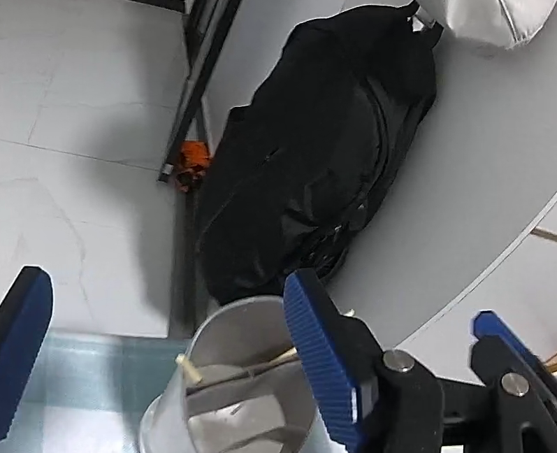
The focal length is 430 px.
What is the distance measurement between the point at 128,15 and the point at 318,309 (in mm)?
2203

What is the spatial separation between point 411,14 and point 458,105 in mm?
128

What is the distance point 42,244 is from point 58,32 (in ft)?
3.72

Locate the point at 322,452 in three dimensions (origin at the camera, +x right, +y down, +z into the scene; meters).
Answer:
(0.061, 0.242, 0.420)

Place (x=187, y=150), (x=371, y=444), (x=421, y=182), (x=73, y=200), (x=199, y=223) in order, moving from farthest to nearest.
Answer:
(x=187, y=150)
(x=73, y=200)
(x=199, y=223)
(x=421, y=182)
(x=371, y=444)

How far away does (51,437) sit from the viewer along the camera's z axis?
11.96 inches

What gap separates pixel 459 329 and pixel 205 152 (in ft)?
3.03

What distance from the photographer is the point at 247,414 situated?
0.31 metres

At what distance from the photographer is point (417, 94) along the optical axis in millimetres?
455

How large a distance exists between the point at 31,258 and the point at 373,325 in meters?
0.72

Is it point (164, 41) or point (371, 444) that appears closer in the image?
point (371, 444)

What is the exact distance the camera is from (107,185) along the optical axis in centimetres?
108.7

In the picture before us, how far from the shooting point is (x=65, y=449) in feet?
1.00

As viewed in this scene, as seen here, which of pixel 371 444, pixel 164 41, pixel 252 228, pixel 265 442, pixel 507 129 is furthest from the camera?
pixel 164 41

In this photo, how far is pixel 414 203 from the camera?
0.52 m

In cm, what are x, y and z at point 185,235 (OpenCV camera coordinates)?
(-24.0, 2.4, 110.2)

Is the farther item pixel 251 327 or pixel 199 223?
pixel 199 223

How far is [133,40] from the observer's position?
67.15 inches

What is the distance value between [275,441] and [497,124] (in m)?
0.36

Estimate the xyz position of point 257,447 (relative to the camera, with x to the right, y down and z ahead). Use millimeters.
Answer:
(-6, 163, 292)

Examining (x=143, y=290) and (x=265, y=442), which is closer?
(x=265, y=442)

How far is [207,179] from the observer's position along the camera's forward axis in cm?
72.8

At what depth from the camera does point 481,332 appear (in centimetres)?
24.2
